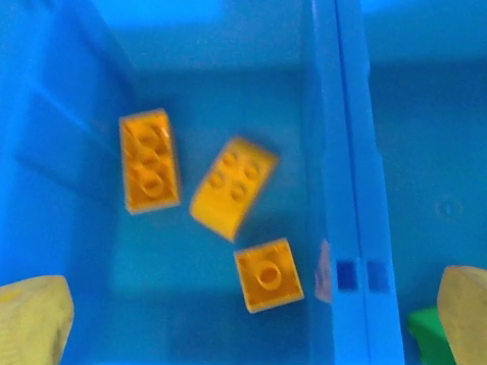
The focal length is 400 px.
Which of the orange-yellow brick near [242, 167] or the green brick near [422, 327] would a right-to-left scan of the image pass over first? the green brick
In a horizontally flipped copy of this photo, is the green brick near [422, 327] to the left or right of the orange-yellow brick near [242, 167]? left
With a dark bar growing down from the image's top, would the orange-yellow brick near [242, 167] stay uncovered longer than the green brick near [422, 327]? no
In a Cartesian frame with y pointing up over the image, would subtracting the y of the green brick near [422, 327] from the y of the orange-yellow brick near [242, 167] give a negative or positive number? positive
